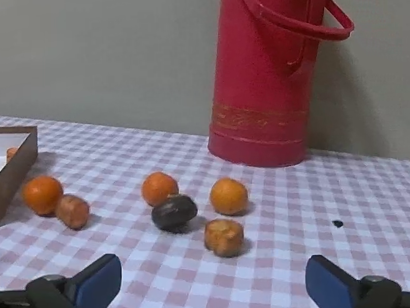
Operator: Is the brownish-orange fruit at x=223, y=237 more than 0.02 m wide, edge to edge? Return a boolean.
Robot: true
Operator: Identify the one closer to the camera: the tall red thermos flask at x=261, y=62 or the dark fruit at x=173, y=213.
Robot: dark fruit
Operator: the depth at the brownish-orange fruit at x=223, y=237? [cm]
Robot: 28.9
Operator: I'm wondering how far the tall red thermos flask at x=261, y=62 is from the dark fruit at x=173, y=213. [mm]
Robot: 251
